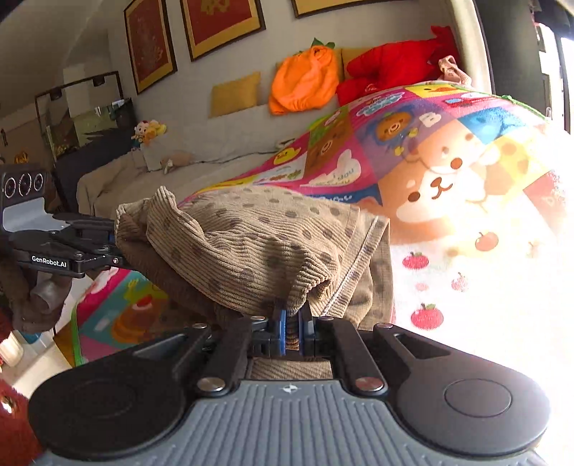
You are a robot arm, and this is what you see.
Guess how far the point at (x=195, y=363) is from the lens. About 0.07 m.
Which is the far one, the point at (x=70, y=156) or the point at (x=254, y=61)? The point at (x=70, y=156).
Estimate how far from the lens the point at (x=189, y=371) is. About 0.06 m.
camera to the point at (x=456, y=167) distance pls About 0.32 m.
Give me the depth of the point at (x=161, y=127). About 2.01 m.
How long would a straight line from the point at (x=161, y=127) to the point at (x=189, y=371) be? About 2.48 m.
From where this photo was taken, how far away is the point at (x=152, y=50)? About 1.67 m.
